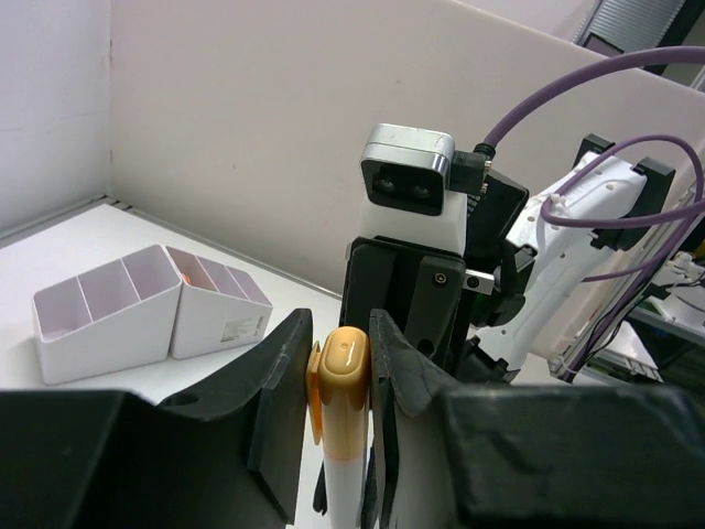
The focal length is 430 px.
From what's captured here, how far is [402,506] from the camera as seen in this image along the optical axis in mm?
69

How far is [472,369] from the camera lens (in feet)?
1.83

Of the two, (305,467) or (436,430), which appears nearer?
(436,430)

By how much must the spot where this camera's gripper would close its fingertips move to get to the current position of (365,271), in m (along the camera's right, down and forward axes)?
(0.011, -0.016, 0.069)

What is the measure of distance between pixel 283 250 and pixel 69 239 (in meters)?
0.39

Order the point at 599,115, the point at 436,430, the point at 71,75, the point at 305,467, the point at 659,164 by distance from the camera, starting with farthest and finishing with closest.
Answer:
the point at 71,75, the point at 599,115, the point at 305,467, the point at 659,164, the point at 436,430

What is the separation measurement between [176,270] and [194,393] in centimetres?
50.4

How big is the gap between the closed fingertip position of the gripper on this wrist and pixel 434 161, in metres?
0.09

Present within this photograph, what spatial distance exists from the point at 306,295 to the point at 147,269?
0.33 m

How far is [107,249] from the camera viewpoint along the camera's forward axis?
739mm

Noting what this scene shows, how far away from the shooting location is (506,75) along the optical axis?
2.275 ft

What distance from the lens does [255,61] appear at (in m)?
0.76

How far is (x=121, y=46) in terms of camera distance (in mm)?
790

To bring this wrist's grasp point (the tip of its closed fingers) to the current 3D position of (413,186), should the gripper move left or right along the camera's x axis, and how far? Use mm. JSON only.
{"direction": "right", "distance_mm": 34}

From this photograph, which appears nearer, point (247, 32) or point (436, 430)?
point (436, 430)

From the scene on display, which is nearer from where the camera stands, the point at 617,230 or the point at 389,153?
the point at 389,153

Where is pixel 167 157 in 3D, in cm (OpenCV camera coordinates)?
(-38.5, -23.2, 87.8)

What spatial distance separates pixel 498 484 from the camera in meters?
0.03

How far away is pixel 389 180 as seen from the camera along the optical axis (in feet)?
0.69

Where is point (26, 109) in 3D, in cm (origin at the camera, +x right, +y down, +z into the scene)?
(-52.8, -25.8, 68.3)

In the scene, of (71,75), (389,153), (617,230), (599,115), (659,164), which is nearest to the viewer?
(389,153)

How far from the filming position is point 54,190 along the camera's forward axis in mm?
797

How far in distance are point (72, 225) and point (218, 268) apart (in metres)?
0.33

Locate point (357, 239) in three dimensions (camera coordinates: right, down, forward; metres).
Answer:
(0.001, -0.016, 0.227)

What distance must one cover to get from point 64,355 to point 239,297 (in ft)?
0.73

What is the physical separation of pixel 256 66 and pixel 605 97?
587 mm

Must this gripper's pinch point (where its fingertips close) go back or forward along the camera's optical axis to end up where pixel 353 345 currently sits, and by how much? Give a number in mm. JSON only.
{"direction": "back", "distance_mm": 24}
